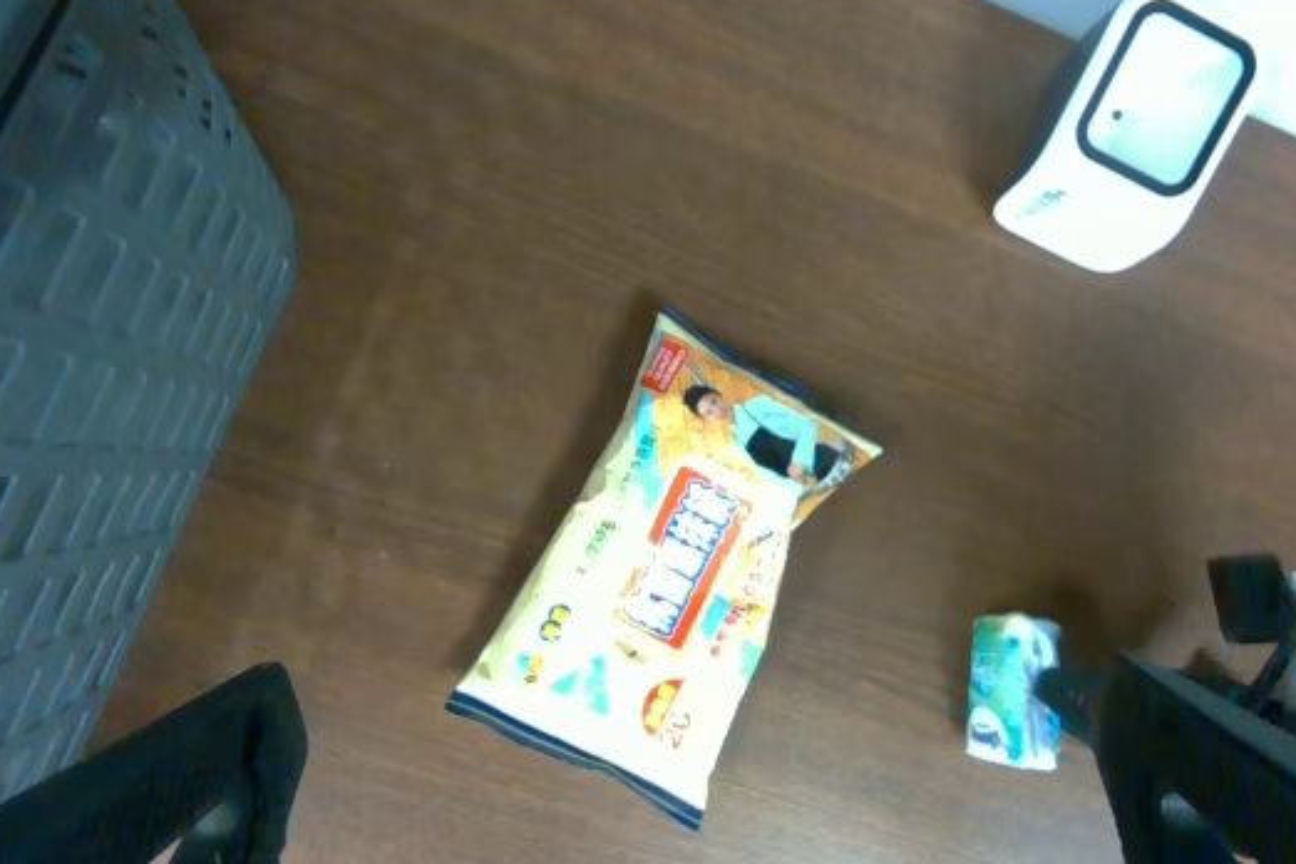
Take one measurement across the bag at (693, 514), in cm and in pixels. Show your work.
Actual size ~ 21.4 cm
Endpoints: (574, 762), (761, 375)
Size in pixels = sqrt((761 - 574)**2 + (762 - 375)**2) = 430 px
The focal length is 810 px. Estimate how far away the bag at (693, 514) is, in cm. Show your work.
Distance = focal length * actual size / size in pixels = 810 * 21.4 / 430 = 40.3 cm
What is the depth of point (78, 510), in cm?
27.4
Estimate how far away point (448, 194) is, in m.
0.434
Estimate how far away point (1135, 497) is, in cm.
48.4
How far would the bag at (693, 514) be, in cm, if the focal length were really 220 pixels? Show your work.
Distance = focal length * actual size / size in pixels = 220 * 21.4 / 430 = 10.9 cm
